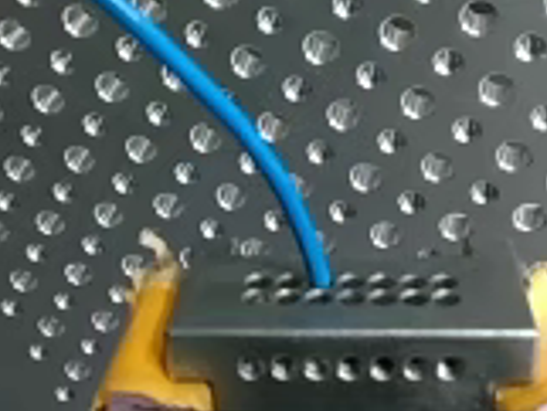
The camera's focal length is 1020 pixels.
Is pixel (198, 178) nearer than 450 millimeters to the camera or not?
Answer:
yes
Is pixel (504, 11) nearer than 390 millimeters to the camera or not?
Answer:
yes
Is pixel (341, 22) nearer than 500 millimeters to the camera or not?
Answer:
yes
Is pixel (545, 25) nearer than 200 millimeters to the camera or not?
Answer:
no
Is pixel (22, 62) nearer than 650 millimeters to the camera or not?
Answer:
yes
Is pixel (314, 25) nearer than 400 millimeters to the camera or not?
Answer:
yes
